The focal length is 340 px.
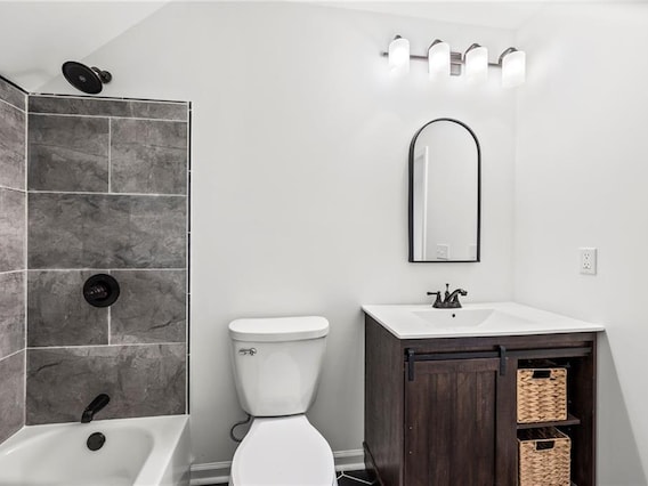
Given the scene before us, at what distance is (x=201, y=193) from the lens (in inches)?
64.5

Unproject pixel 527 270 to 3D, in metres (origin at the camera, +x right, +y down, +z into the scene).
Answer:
(1.10, 0.15, 1.87)

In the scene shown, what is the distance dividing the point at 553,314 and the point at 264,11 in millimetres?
2075

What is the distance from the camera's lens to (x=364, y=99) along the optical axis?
1.80 m

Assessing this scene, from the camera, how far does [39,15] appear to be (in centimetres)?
126

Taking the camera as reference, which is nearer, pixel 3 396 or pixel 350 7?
pixel 3 396

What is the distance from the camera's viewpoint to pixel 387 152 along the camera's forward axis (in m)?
1.82

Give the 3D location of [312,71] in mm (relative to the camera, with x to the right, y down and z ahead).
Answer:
(-67, -893, 1743)

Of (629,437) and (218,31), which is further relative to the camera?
(218,31)

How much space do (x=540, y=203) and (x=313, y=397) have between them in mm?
1501

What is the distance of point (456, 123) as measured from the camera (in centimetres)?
189

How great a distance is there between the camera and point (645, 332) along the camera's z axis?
1269mm

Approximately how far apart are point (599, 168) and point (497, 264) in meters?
0.68

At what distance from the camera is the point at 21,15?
122 centimetres

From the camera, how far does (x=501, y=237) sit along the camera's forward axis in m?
1.96

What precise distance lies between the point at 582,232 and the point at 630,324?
415mm

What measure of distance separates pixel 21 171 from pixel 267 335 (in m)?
1.33

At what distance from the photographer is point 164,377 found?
5.22 feet

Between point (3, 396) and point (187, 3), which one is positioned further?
point (187, 3)

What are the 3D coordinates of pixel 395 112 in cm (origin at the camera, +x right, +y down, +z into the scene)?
(38, -71, 183)

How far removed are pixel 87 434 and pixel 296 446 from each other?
980 mm
